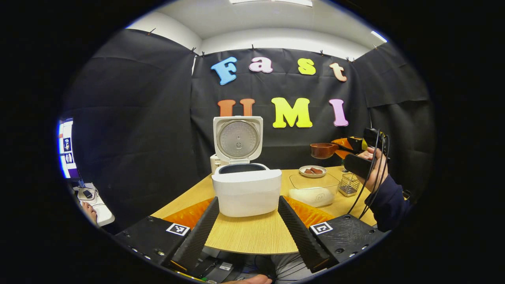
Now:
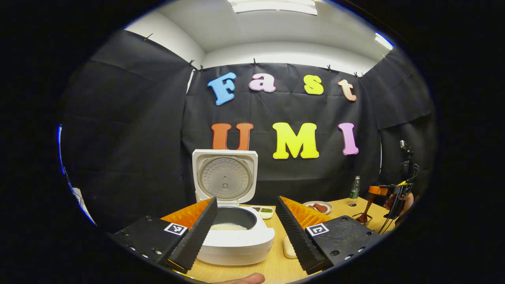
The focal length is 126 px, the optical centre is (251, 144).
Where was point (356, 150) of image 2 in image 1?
[345, 123]
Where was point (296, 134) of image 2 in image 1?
[291, 107]
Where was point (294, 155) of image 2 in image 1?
[291, 124]
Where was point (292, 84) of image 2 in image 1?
[287, 66]
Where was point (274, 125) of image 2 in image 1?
[272, 100]
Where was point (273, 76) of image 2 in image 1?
[270, 59]
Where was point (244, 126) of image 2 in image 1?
[247, 101]
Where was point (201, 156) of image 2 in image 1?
[220, 121]
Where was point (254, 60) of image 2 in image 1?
[252, 46]
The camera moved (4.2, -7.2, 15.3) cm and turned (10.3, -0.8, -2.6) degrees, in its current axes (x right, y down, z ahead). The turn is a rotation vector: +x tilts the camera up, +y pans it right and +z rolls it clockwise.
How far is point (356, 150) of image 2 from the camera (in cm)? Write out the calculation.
In image 1: (345, 123)
Lens distortion: too large to triangulate
Estimated depth ≈ 79.9 cm
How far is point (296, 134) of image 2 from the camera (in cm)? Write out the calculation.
In image 1: (291, 107)
Lens distortion: too large to triangulate
Estimated depth ≈ 92.4 cm
